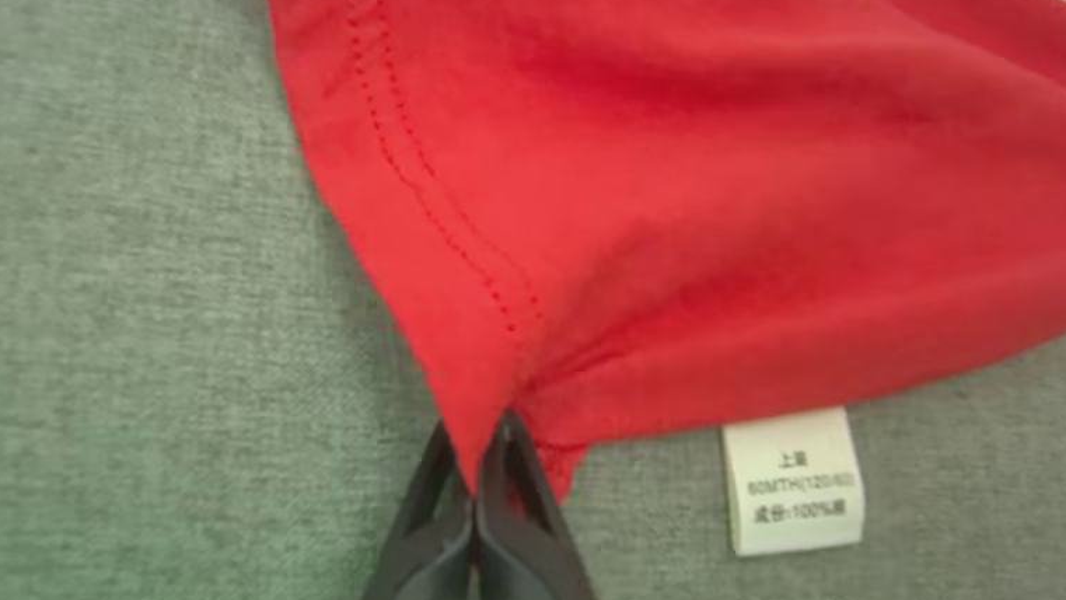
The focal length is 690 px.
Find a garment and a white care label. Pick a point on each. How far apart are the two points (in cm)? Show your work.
Garment: at (768, 139), depth ≈ 12.6 cm
White care label: at (793, 461), depth ≈ 11.5 cm
Offset in the image plane ≈ 5.8 cm
Depth offset = 12.6 - 11.5 = 1.1 cm
Total distance = sqrt(offset in the image plane^2 + depth offset^2) = sqrt(5.8^2 + 1.1^2) = 5.9 cm
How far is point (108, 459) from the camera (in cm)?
8.4
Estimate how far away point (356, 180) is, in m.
0.11
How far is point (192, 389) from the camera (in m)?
0.09
